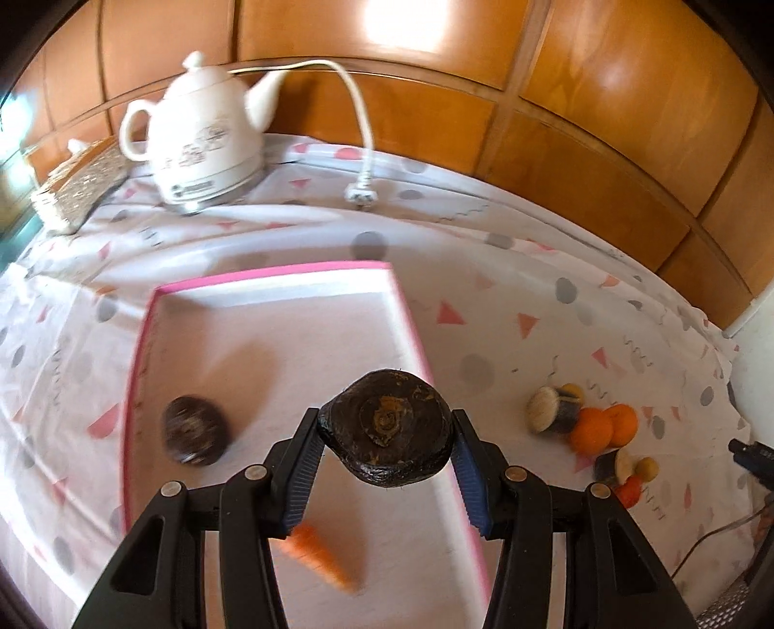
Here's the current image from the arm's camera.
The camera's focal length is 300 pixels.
the pink-rimmed tray seen at (267, 343) depth estimate: 20 cm.
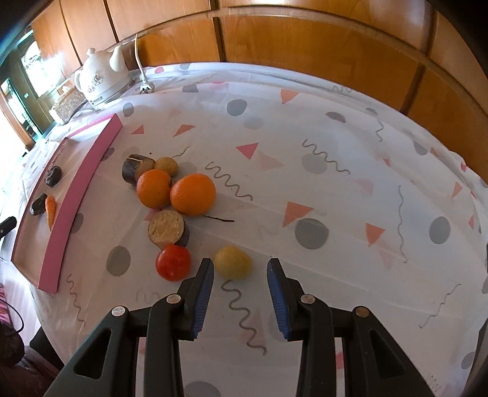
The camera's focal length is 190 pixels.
the red tomato seen at (173, 261) depth estimate: 13 cm.
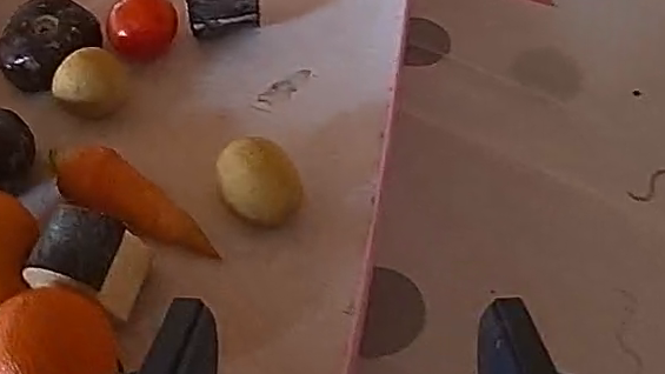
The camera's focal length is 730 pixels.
the red tomato seen at (141, 26) depth estimate: 27 cm.
